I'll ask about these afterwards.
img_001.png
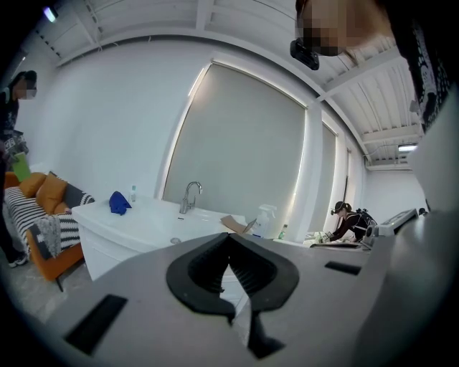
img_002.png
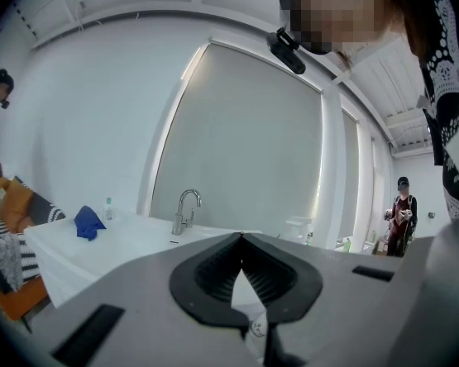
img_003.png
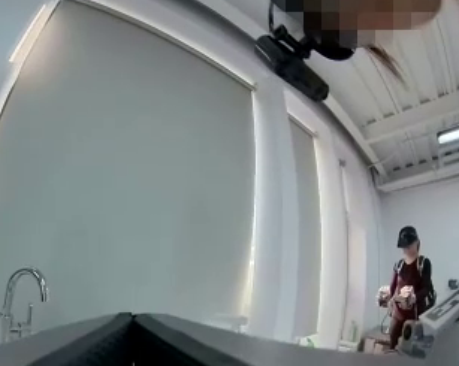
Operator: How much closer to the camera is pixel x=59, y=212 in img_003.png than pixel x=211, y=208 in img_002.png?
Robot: 0.23 m
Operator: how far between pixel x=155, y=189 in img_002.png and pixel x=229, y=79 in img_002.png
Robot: 1.13 m
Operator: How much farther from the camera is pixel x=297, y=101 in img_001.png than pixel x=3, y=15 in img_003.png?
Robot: 0.76 m
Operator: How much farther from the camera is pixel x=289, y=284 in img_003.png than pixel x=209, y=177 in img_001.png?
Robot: 0.39 m
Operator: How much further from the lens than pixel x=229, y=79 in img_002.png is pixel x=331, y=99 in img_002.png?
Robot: 0.17 m
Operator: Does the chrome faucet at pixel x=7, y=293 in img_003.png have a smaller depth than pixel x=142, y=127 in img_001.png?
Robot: yes
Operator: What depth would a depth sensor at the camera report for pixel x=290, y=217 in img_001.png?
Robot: 1.33 m
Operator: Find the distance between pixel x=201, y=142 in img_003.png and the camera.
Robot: 1.36 m
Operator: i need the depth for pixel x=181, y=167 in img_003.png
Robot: 1.20 m
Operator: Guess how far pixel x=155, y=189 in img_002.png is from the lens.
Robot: 0.83 m
